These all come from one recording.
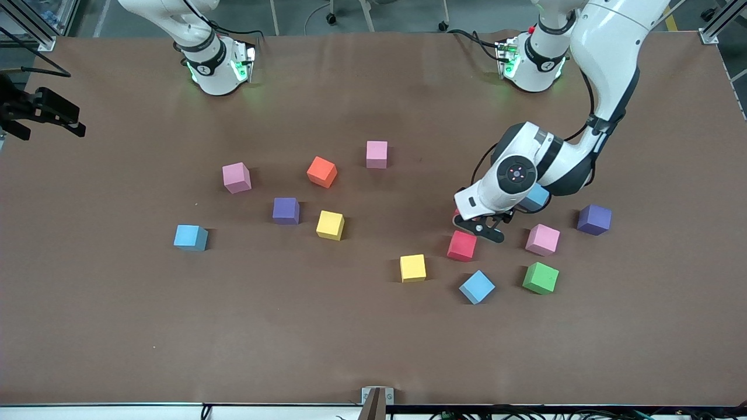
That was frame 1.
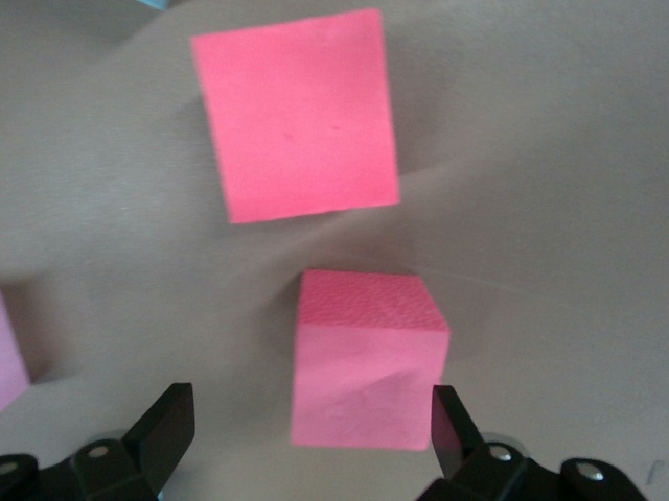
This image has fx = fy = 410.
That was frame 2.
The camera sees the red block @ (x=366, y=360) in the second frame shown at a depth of 16.1 cm.
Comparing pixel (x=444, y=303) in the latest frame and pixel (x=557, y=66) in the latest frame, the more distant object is pixel (x=444, y=303) in the latest frame.
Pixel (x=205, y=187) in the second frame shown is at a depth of 19.8 cm.
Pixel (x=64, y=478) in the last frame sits 10.0 cm from the camera.
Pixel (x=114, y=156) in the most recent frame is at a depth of 19.2 cm.
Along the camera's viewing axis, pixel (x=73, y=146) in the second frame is 19.1 cm out.
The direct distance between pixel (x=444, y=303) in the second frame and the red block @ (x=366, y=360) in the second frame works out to 7.6 cm.
